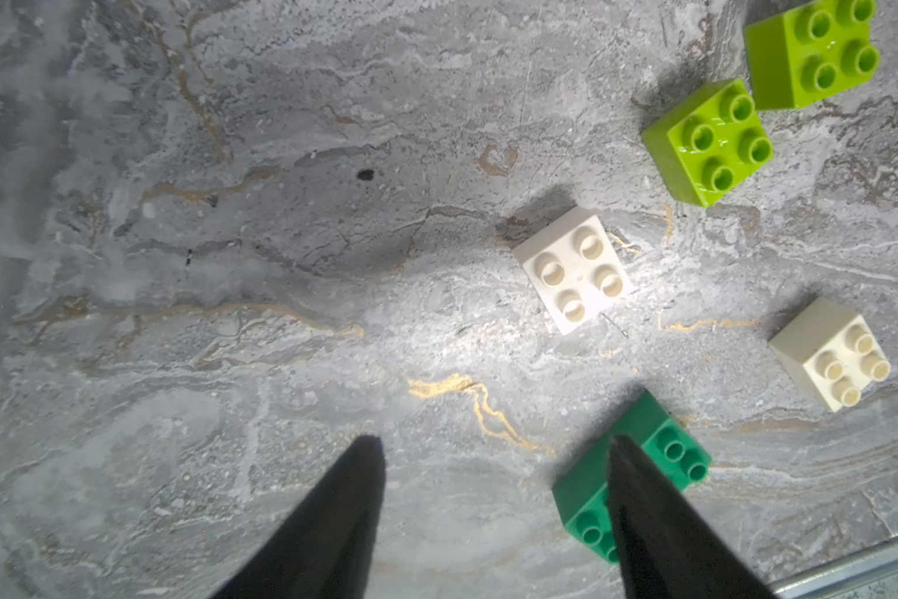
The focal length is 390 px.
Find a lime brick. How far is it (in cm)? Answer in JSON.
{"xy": [812, 51], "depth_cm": 13.8}
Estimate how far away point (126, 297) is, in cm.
14.3
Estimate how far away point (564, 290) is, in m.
0.144
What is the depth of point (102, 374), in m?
0.147
